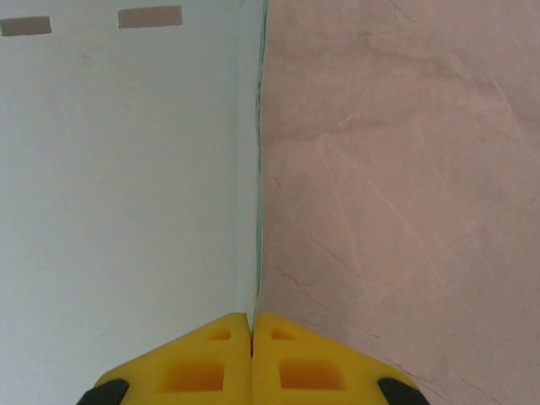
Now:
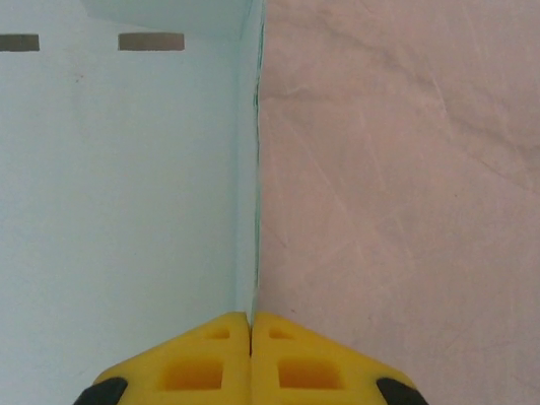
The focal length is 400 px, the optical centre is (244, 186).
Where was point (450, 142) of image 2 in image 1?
[520, 144]
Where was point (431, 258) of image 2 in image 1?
[514, 268]
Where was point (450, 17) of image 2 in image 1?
[504, 7]
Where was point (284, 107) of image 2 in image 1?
[338, 139]
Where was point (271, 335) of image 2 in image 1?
on the gripper
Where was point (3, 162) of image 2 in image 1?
[95, 240]
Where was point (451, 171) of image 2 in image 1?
[525, 174]
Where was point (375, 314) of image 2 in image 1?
[459, 331]
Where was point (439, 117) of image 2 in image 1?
[504, 119]
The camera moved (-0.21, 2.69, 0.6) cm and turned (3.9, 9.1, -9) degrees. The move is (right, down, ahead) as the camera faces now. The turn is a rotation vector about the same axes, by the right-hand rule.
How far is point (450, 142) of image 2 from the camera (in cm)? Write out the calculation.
Match in image 1: (520, 144)
Lens distortion: small
Without the rotation = (520, 144) rotated by (-3.9, -9.1, 9) degrees = (436, 209)
Shift in y = 209 - 142 = 67 px
Pixels from centre = 209 - 186 = 23 px
Depth = (focal length * move down - pixels from centre * move ahead) / shift = (400 * 2.69 - 23 * 0.6) / 67 = (1076 - 13.8) / 67 = 1062.2 / 67 = 15.9 cm
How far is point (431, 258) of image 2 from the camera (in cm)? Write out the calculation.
Match in image 1: (514, 268)
Lens distortion: small
Without the rotation = (514, 268) rotated by (-3.9, -9.1, 9) degrees = (417, 323)
Shift in y = 323 - 258 = 65 px
Pixels from centre = 323 - 186 = 137 px
Depth = (focal length * move down - pixels from centre * move ahead) / shift = (400 * 2.69 - 137 * 0.6) / 65 = (1076 - 82.2) / 65 = 993.8 / 65 = 15.3 cm
